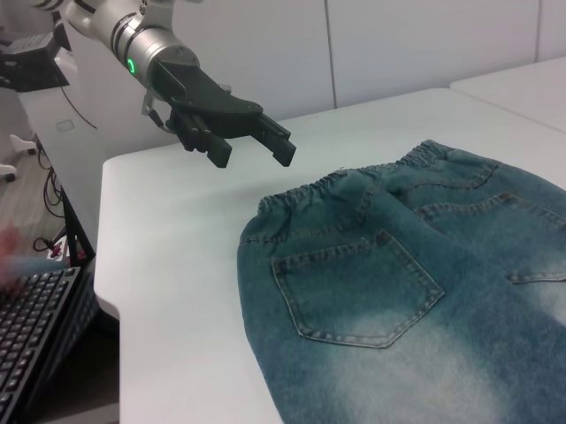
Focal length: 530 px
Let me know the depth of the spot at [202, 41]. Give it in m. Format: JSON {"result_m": 0.826}
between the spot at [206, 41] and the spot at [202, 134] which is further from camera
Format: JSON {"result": "spot at [206, 41]"}
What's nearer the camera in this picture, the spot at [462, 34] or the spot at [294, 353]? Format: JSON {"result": "spot at [294, 353]"}
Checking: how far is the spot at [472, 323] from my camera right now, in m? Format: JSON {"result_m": 0.399}
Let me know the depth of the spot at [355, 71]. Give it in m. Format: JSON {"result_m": 0.909}
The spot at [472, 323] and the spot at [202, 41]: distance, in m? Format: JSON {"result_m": 0.611}
